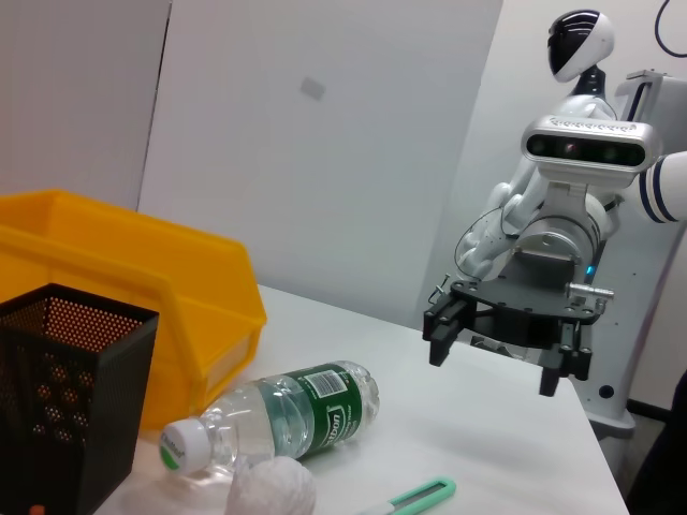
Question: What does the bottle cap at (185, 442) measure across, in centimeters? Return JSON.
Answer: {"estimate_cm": 3.2}

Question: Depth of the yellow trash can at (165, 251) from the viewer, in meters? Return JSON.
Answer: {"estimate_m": 0.560}

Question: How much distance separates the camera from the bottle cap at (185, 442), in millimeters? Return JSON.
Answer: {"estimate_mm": 390}

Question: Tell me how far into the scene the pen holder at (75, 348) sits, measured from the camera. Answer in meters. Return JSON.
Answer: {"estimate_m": 0.324}

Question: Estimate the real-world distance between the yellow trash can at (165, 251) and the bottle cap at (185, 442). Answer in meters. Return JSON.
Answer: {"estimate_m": 0.213}

